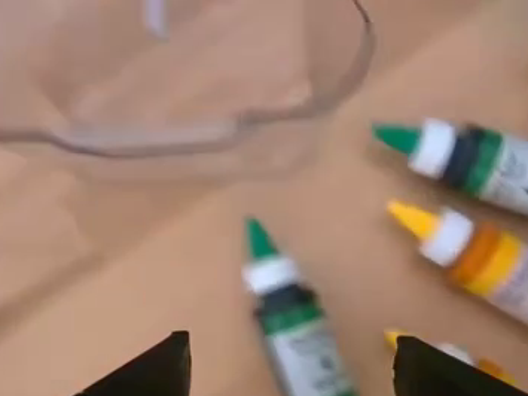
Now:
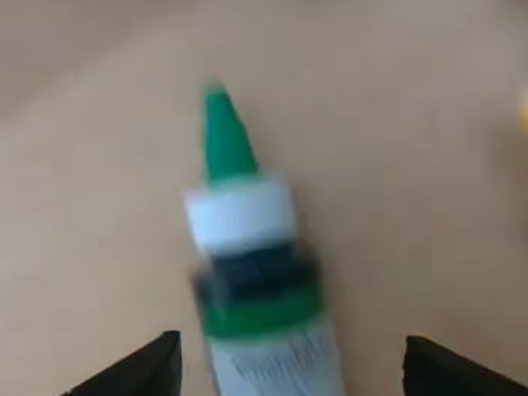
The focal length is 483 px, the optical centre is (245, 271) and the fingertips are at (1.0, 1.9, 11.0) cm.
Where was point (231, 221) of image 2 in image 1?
[269, 276]
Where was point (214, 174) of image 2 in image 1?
[257, 256]
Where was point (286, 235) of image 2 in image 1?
[295, 280]
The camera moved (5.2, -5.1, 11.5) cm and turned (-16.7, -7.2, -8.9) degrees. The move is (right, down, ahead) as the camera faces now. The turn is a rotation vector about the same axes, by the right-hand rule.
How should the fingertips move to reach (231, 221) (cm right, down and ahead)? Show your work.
Match in image 1: (269, 276)
Lens distortion: small
With the camera's turn undone = (269, 276) rotated by (16.7, 7.2, 8.9) degrees = (343, 140)
Shift in x = 343 - 231 = 112 px
Pixels from centre = 343 - 245 = 98 px
Depth = (focal length * move right - pixels from centre * move ahead) / shift = (483 * 5.2 - 98 * 11.5) / 112 = (2511.6 - 1127) / 112 = 1384.6 / 112 = 12.4 cm
Right of the camera = (x - centre x) * depth / focal length = (231 - 245) * 12.4 / 483 = -0.4 cm
Down from the camera = (y - centre y) * depth / focal length = (221 - 271) * 12.4 / 483 = -1.3 cm
Offset = (right, down, depth) - fingertips = (-0.4, -1.3, 12.4) - (1.0, 1.9, 11.0) = (-1.4, -3.2, 1.4) cm
Between the fingers? no
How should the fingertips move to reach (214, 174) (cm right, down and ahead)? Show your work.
Match in image 1: (257, 256)
Lens distortion: small
With the camera's turn undone = (257, 256) rotated by (16.7, 7.2, 8.9) degrees = (335, 116)
Shift in x = 335 - 214 = 121 px
Pixels from centre = 335 - 245 = 90 px
Depth = (focal length * move right - pixels from centre * move ahead) / shift = (483 * 5.2 - 90 * 11.5) / 121 = (2511.6 - 1035) / 121 = 1476.6 / 121 = 12.2 cm
Right of the camera = (x - centre x) * depth / focal length = (214 - 245) * 12.2 / 483 = -0.8 cm
Down from the camera = (y - centre y) * depth / focal length = (174 - 271) * 12.2 / 483 = -2.5 cm
Offset = (right, down, depth) - fingertips = (-0.8, -2.5, 12.2) - (1.0, 1.9, 11.0) = (-1.8, -4.4, 1.2) cm
Between the fingers? no
